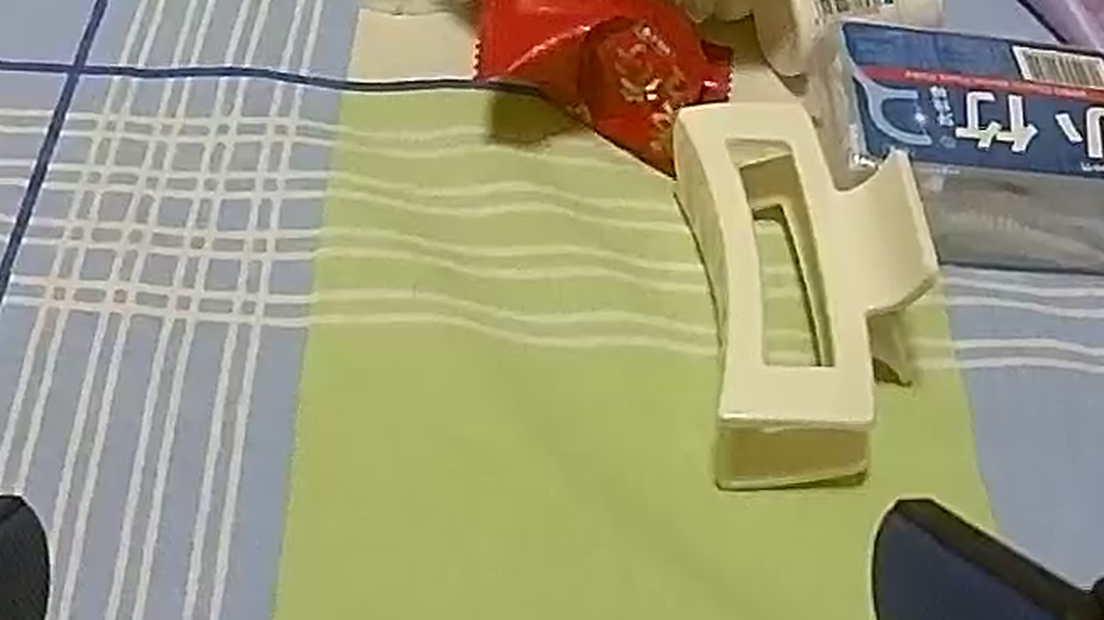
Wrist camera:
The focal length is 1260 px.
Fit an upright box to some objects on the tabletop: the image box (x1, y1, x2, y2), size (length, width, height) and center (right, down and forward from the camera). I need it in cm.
white plastic clip: [675, 103, 937, 488], [8.1, 4.8, 3.3], [5.3, -0.4, 26.3] cm

